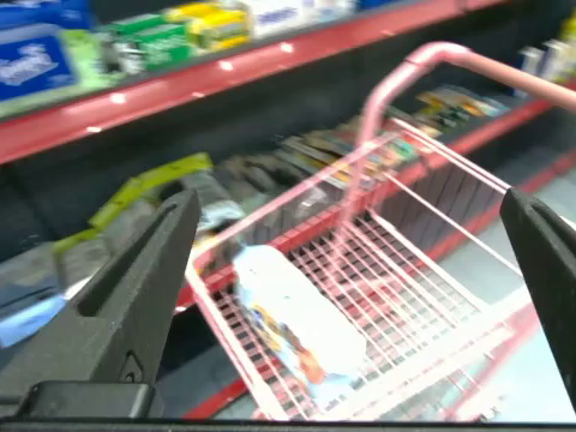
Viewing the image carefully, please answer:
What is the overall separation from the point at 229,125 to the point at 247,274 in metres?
0.506

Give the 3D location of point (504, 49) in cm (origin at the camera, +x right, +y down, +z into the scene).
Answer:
(78.4, -60.3, 137.7)

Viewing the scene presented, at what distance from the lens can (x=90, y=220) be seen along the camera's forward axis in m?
0.913

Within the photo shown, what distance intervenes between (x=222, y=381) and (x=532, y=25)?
62.38 inches

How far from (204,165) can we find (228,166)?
6.1cm

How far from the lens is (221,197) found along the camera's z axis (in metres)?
0.834

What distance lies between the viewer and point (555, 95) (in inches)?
21.69

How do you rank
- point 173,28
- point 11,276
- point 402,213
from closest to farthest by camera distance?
point 173,28 → point 11,276 → point 402,213

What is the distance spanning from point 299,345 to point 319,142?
0.656m

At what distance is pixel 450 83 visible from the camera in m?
1.252

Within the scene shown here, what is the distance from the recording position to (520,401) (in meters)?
1.035

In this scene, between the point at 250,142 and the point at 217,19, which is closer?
the point at 217,19

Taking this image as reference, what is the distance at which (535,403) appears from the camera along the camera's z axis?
3.370 feet

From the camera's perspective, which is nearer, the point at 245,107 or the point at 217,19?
the point at 217,19

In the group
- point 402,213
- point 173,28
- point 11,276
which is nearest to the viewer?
point 173,28

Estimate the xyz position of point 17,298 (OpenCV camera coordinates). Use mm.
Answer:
(-496, 151, 766)

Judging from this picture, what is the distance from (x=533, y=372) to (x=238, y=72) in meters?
1.127

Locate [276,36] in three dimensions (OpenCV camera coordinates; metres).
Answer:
(-0.017, -0.277, 0.613)

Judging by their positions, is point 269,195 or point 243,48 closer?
point 243,48

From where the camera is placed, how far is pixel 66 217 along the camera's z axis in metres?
0.889

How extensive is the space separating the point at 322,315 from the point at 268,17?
0.444 metres

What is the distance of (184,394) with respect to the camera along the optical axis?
1.038 metres

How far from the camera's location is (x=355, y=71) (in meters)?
1.073
